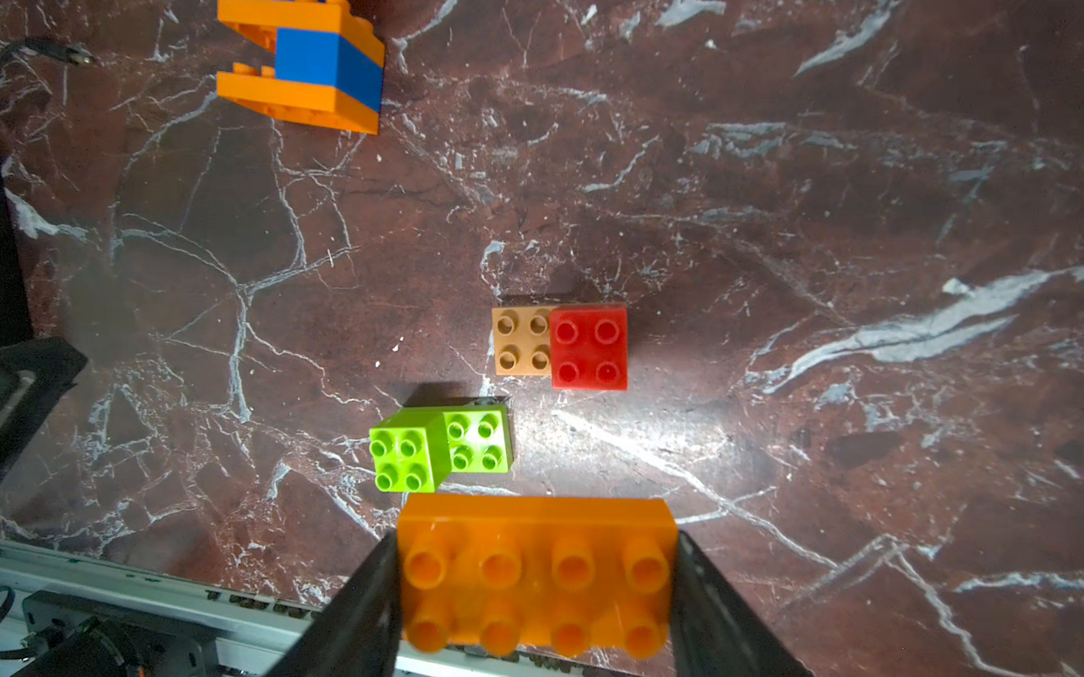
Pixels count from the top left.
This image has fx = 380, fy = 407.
Work out how long the orange brick near (540, 572) is. -> about 5.9cm
